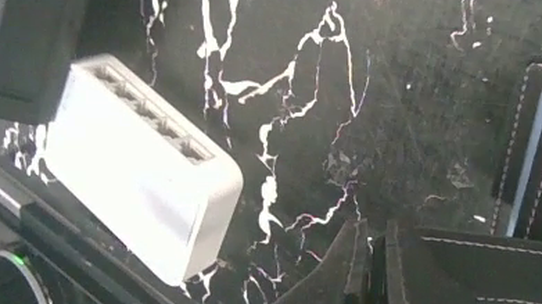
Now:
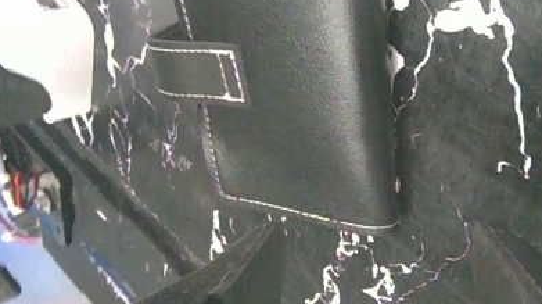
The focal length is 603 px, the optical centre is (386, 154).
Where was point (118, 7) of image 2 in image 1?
[294, 160]
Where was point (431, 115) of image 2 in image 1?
out of view
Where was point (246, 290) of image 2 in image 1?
on the gripper
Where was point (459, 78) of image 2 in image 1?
out of view
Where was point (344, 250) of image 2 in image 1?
out of view
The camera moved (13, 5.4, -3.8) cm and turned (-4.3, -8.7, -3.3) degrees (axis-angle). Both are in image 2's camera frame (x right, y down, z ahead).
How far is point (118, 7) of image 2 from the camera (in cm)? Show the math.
In image 1: (294, 160)
Lens distortion: small
Corrected for the turn = (294, 160) rotated by (4.3, 8.7, 3.3) degrees = (387, 112)
Disparity in x = 387 - 118 = 269 px
Pixels from centre = 387 - 386 = 1 px
Depth = (focal length · move right - pixels from centre · move ahead) / disparity = (603 · 13 - 1 · (-3.8)) / 269 = (7839 - (-3.8)) / 269 = 7842.8 / 269 = 29.2 cm
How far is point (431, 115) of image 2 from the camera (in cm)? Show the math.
In image 1: out of view, so can't triangulate
Depth by eye ≈ 18.4 cm
